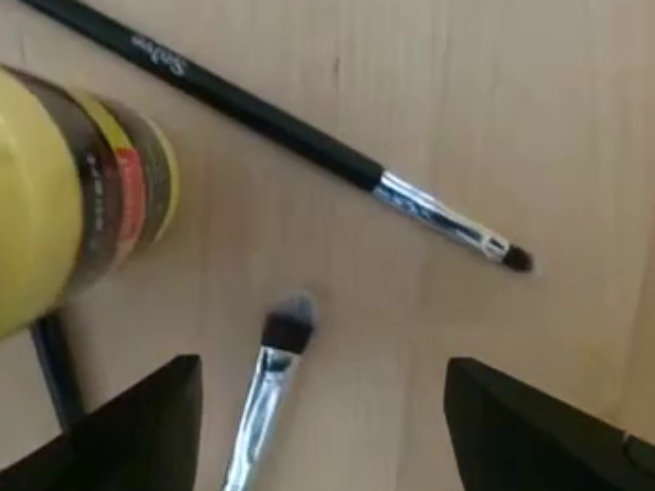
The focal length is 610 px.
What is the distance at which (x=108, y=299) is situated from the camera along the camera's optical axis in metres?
0.13

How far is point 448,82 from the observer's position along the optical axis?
0.13 m

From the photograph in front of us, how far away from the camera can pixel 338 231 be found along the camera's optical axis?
131mm

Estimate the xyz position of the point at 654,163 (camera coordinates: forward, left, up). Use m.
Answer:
(0.132, -0.066, 0.017)

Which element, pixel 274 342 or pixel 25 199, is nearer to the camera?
pixel 25 199

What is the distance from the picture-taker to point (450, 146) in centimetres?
13.0

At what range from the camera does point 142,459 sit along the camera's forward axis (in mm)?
69

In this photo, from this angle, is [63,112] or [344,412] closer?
[63,112]

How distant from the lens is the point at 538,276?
13.4 centimetres

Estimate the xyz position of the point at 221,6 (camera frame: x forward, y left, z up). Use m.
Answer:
(0.123, 0.021, 0.048)

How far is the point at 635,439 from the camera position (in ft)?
0.25

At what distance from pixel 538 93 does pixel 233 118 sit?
0.06 meters

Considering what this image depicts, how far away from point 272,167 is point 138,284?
0.04 meters

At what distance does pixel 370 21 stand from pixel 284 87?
2.1 centimetres

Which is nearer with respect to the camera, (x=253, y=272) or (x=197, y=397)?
(x=197, y=397)

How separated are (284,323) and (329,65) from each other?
0.176ft

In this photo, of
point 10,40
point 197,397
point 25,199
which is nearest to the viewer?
point 25,199

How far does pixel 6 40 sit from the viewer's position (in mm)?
122

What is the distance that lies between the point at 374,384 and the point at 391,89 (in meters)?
0.06

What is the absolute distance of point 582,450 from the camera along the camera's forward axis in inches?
2.83

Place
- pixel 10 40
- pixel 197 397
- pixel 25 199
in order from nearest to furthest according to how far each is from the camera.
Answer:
pixel 25 199 < pixel 197 397 < pixel 10 40

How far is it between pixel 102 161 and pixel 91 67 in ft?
0.19

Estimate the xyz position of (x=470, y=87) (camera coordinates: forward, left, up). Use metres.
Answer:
(0.128, -0.029, 0.032)
